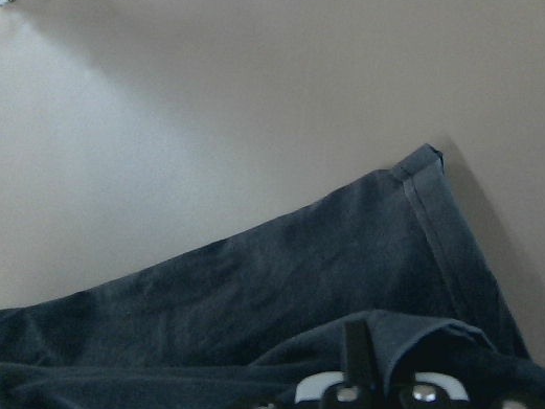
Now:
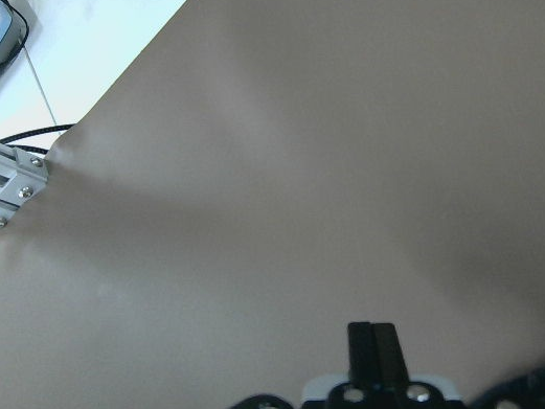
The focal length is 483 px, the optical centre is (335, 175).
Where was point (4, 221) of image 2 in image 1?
out of view
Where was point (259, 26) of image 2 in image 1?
out of view
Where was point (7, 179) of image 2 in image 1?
out of view
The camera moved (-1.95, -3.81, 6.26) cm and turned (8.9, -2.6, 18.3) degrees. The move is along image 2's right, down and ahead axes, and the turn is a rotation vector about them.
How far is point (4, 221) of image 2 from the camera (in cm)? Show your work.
Same point in image 1: out of view, so can't triangulate
Estimated depth ≈ 43.9 cm
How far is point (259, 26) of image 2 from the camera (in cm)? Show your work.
Same point in image 1: out of view, so can't triangulate
Estimated depth ≈ 40.7 cm
